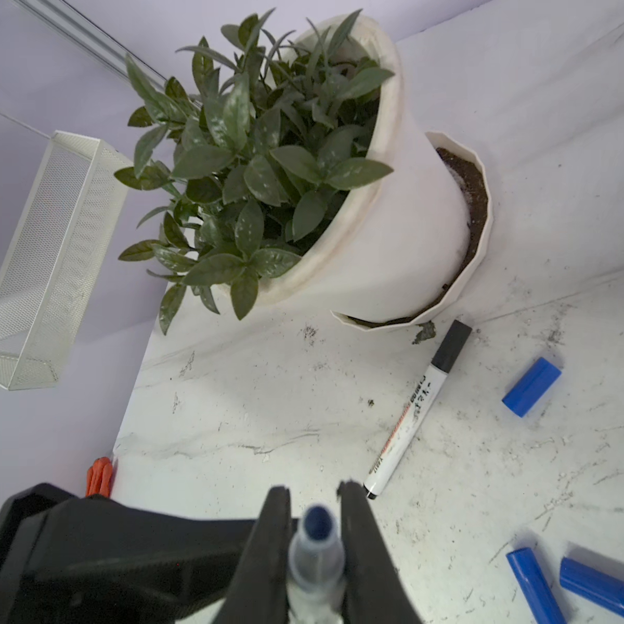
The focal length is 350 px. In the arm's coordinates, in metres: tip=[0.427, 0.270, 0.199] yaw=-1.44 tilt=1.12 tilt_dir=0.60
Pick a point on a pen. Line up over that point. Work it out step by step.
Pen: at (316, 565)
Where the gripper would land: (308, 502)
Gap right in the image ≈ 0.020 m
Gap up in the image ≈ -0.010 m
Image right, in the arm's axes = (cos(yaw), sin(yaw)) = (cos(-1.44), sin(-1.44)) = (0.130, -0.991)
Image up, in the arm's axes = (-sin(yaw), cos(yaw)) = (0.991, 0.130)
Move = gap right · image right + gap up · image up = 0.020 · (0.130, -0.991) + (-0.010) · (0.991, 0.130) = (-0.007, -0.021) m
New position = tip + move = (0.427, 0.270) + (-0.007, -0.021) = (0.420, 0.249) m
Distance to move = √((-0.007)² + (-0.021)²) = 0.022 m
Lined up already (within 0.02 m)? 0.022 ≥ 0.02, so no
